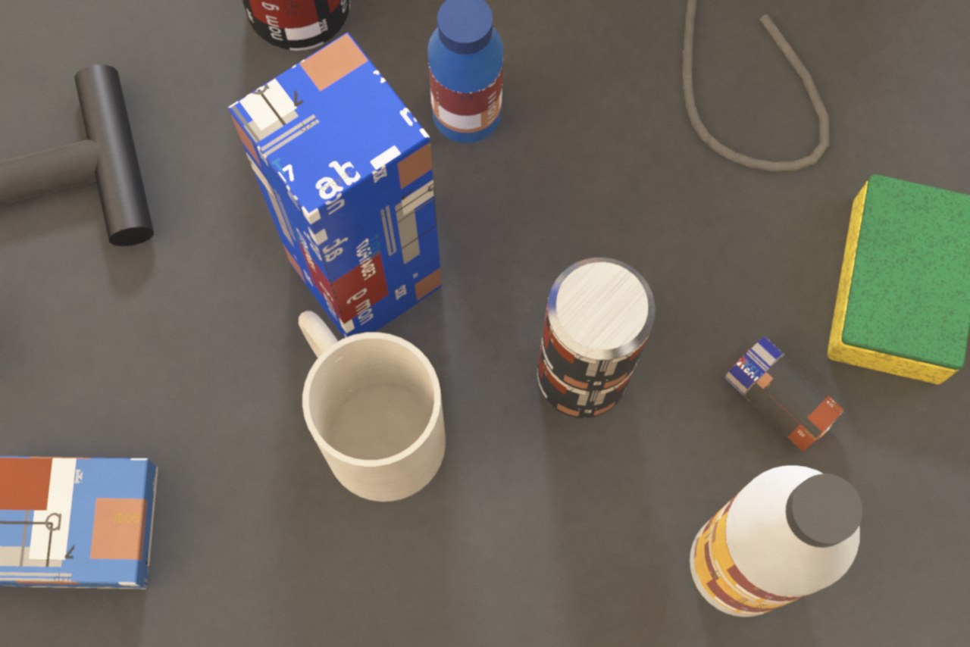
Give the depth of the mug at (x=373, y=411) relative to the camera.
A: 76.8 cm
B: 160.0 cm
=> A
Give the depth of the bottle at (x=465, y=71) relative to the camera.
A: 17.2 cm
B: 74.0 cm
C: 8.3 cm
D: 35.6 cm
=> B
Give the depth of the hammer at (x=91, y=161) relative to the camera.
A: 79.2 cm
B: 139.9 cm
C: 44.8 cm
=> A
